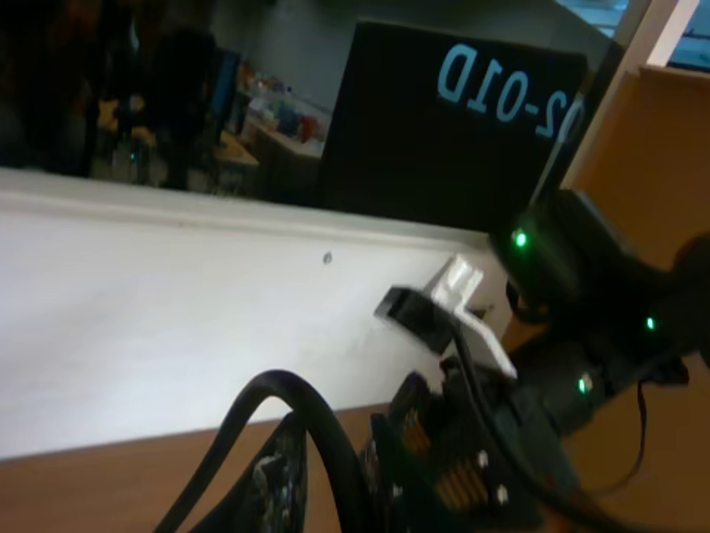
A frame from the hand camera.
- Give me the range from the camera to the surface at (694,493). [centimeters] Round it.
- Maybe 84 cm.
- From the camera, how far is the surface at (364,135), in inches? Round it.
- Looks like 30 in.
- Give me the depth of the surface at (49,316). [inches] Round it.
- It's roughly 23 in from the lens.
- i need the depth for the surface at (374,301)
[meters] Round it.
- Roughly 0.87 m from the viewpoint.
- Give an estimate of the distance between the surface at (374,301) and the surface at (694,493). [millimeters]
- I get 648 mm.
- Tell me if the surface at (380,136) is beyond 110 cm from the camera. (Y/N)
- N.
